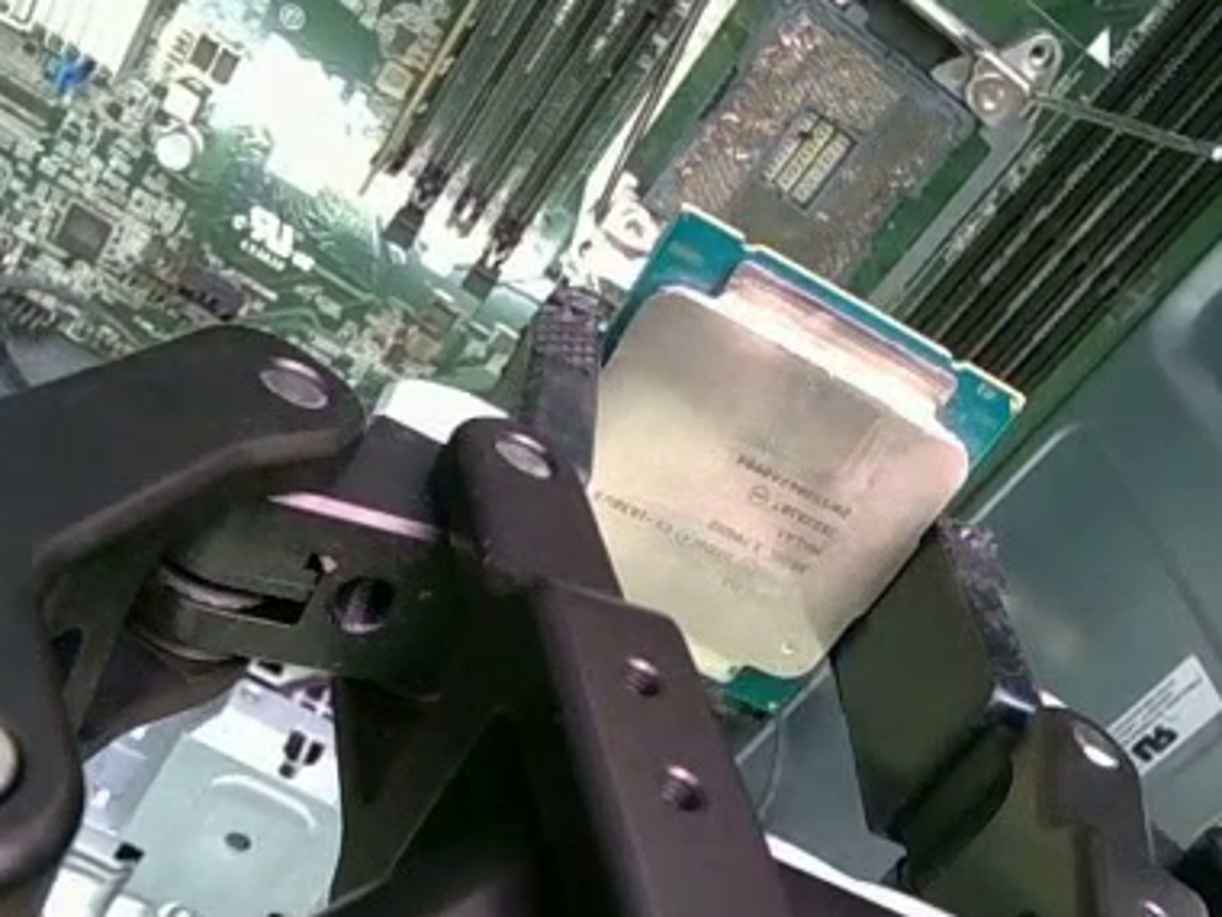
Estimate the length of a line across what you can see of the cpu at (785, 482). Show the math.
Real span ≈ 4.3 cm
Edges: (602, 357), (902, 563)
Apparent span = √((902 − 602)² + (563 − 357)²) = 364 px
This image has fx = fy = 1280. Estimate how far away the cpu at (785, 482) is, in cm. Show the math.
Depth = focal length × real span / apparent span = 1280 × 4.3 / 364 = 15.1 cm
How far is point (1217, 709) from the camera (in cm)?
22.6
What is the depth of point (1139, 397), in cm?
29.9
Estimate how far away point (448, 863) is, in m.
0.075
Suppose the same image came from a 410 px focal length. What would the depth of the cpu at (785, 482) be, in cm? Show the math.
Depth = focal length × real span / apparent span = 410 × 4.3 / 364 = 4.8 cm
